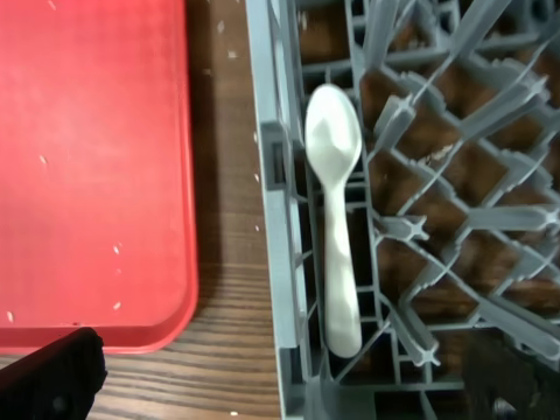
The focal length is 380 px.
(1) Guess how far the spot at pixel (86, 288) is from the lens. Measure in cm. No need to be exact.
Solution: Approx. 28 centimetres
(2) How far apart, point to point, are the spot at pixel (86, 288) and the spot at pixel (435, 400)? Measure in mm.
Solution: Approx. 251 millimetres
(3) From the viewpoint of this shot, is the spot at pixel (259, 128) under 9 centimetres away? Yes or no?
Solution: No
